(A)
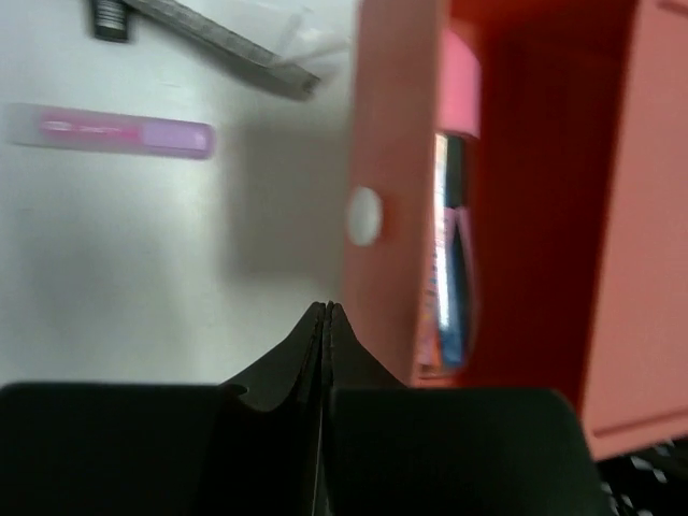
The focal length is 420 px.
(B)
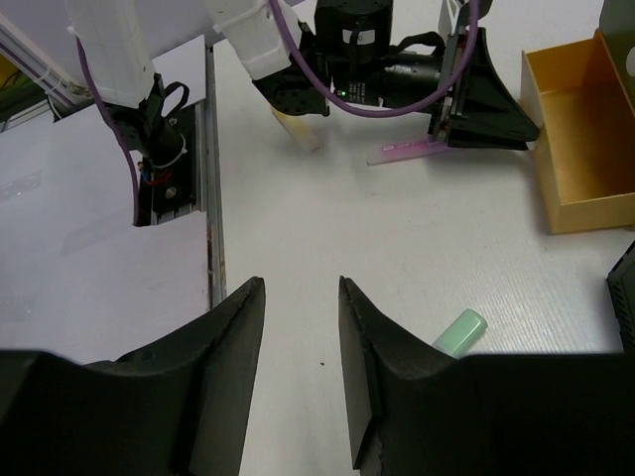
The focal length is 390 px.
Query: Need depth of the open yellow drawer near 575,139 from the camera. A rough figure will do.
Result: 403 millimetres.
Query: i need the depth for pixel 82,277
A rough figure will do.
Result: 572 millimetres.
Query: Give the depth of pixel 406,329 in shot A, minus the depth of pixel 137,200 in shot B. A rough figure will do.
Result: -447 millimetres.
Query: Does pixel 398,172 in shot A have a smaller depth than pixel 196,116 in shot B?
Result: Yes.
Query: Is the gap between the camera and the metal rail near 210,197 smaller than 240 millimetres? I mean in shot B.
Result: No.
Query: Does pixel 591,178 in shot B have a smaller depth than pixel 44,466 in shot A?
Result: No.
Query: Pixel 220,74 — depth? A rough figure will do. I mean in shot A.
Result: 293 millimetres.
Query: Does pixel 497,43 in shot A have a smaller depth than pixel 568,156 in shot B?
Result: Yes.
